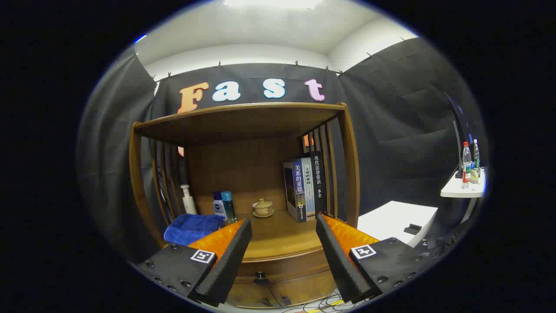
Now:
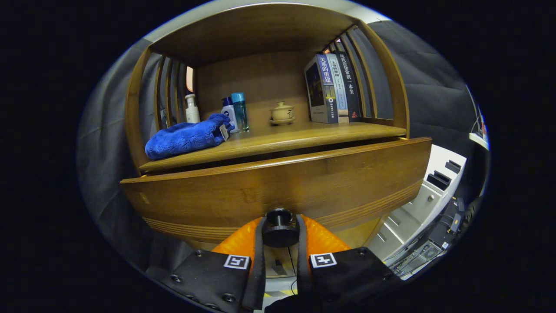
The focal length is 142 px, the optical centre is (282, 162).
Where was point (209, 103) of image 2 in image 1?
[201, 188]
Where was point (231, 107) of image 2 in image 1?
[221, 202]
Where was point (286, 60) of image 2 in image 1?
[267, 152]
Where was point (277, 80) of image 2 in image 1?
[259, 173]
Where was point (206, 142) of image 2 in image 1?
hidden
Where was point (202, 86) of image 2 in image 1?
[193, 172]
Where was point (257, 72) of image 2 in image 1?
[242, 164]
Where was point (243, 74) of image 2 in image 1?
[230, 166]
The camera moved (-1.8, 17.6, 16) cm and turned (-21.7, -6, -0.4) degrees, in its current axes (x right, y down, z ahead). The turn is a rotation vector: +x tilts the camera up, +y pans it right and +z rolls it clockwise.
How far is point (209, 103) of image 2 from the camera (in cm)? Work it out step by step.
In image 1: (201, 188)
Lens distortion: too large to triangulate
Depth ≈ 47.3 cm
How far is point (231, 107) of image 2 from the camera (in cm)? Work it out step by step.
In image 1: (221, 202)
Lens distortion: too large to triangulate
Depth ≈ 40.4 cm
